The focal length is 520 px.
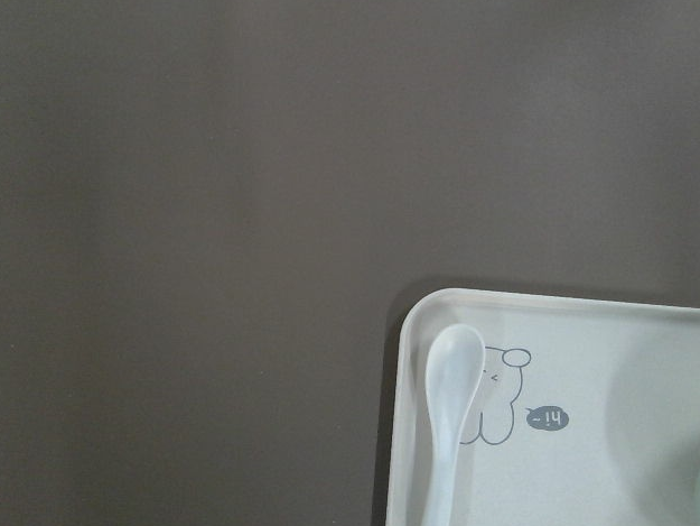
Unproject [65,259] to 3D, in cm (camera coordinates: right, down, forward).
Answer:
(-17.3, -0.2, 31.6)

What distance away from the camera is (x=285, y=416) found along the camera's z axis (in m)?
0.32

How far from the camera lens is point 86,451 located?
31.3cm

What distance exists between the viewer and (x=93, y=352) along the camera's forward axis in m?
0.32

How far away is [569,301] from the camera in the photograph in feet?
1.11

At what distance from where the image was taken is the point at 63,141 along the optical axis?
12.56 inches

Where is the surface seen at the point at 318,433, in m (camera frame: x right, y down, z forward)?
(-0.020, 0.107, 0.325)

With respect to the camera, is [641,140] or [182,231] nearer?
[182,231]

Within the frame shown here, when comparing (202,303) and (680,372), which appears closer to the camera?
(202,303)

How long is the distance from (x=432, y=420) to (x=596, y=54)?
0.27 metres

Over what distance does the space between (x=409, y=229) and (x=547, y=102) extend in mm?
127

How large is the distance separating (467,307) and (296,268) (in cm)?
11.3

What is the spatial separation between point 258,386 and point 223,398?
2.2 cm

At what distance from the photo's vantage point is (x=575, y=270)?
345 mm

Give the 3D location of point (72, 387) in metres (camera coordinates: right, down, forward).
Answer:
(-0.167, 0.075, 0.314)

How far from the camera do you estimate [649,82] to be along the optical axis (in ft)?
1.16

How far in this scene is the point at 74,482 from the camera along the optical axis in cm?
31.2

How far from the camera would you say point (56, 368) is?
0.31 metres

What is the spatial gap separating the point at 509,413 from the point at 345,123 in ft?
0.70

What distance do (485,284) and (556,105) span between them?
129 mm

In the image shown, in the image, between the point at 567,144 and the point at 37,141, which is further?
the point at 567,144
